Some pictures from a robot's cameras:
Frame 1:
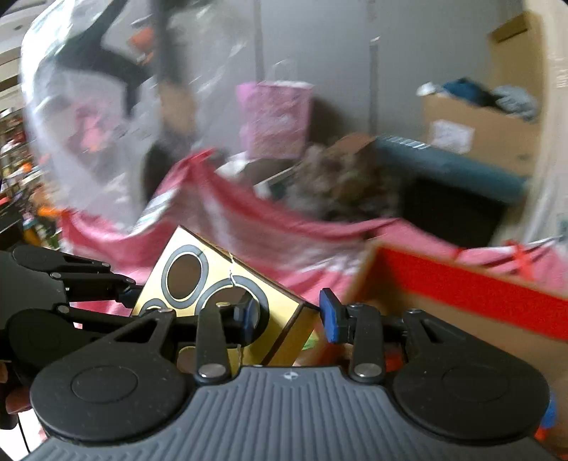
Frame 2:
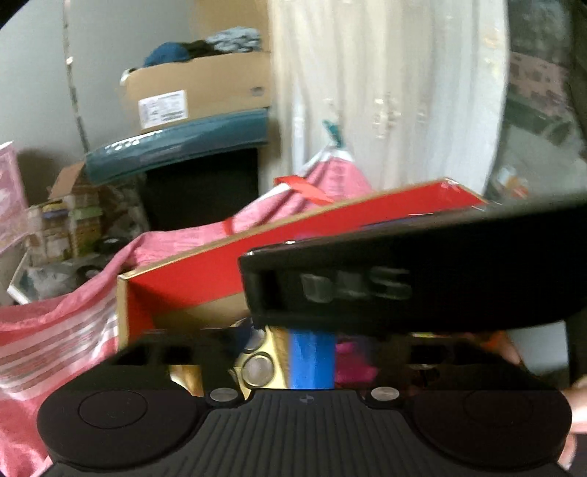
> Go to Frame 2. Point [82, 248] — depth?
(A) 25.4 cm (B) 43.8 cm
(B)
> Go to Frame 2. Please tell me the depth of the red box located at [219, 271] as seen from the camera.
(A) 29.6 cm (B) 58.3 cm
(A)
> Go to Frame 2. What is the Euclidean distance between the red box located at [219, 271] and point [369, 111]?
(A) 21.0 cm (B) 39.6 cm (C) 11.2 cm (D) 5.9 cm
(B)
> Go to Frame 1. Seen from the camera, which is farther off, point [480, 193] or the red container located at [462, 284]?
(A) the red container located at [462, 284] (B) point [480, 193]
(B)
